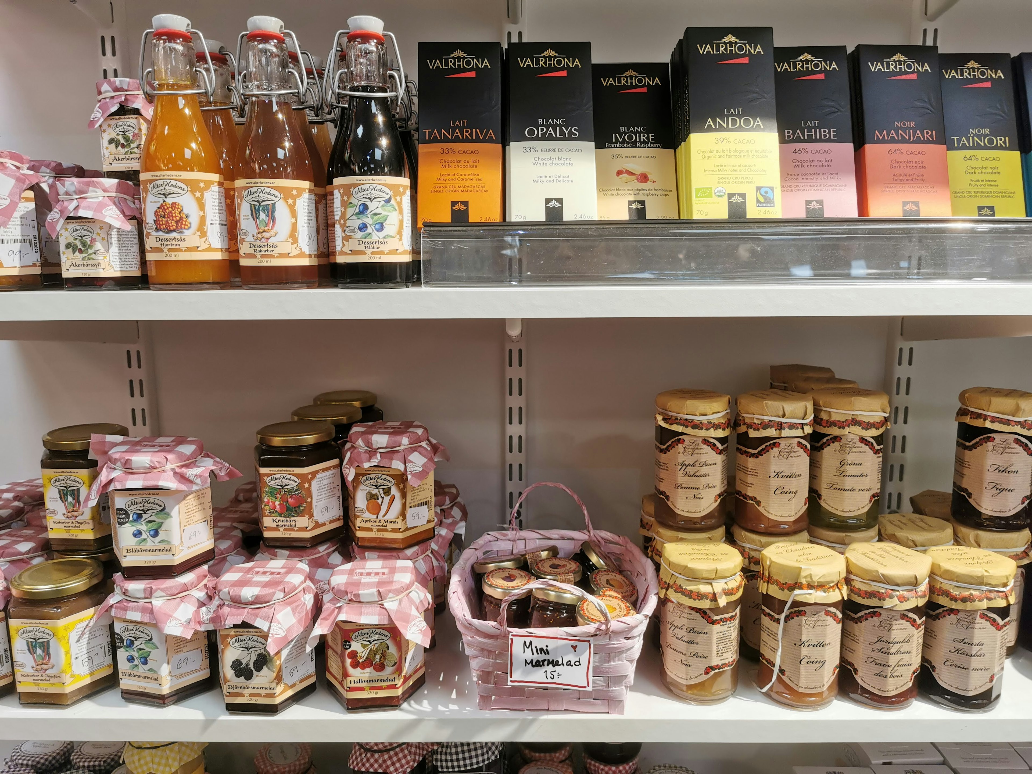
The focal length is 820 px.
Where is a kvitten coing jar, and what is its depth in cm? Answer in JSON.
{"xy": [772, 460], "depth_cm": 73.9}
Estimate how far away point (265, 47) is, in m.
0.694
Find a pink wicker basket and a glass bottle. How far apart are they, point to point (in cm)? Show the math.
Pink wicker basket: pixel (603, 635), depth ≈ 66.7 cm
Glass bottle: pixel (182, 172), depth ≈ 66.2 cm
Difference in the image plane ≈ 50.6 cm
Depth difference = 66.7 - 66.2 = 0.5 cm
Total distance = √(difference in the image plane² + depth difference²) = √(50.6² + 0.5²) = 50.6 cm
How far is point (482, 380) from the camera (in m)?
0.949
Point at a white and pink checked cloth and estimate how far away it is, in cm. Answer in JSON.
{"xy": [154, 464], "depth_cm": 68.9}
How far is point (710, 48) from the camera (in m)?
0.750
